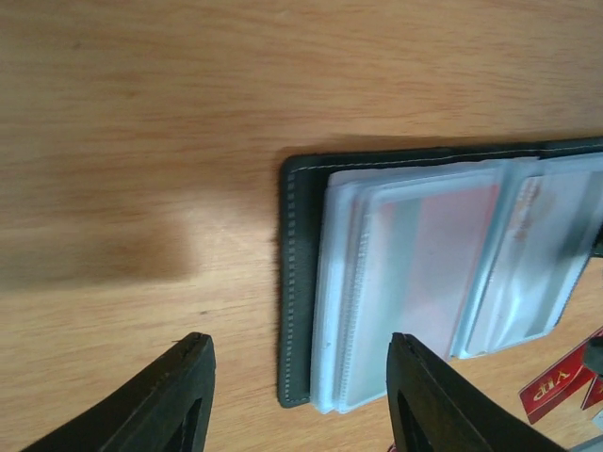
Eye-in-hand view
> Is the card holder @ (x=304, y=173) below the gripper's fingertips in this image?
No.
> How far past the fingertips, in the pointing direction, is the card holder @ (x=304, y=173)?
Roughly 3.0cm.
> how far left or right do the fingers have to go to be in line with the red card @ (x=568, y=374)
Estimate: 17.5cm right.
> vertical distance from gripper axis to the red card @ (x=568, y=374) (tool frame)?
Estimate: 12.2cm down.
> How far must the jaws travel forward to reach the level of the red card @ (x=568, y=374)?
Roughly 10.4cm ahead of the tips.
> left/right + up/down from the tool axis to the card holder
I'd say 0.1cm right and 3.9cm up.
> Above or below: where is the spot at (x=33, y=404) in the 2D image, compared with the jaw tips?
In the 2D image, the spot at (x=33, y=404) is below the jaw tips.
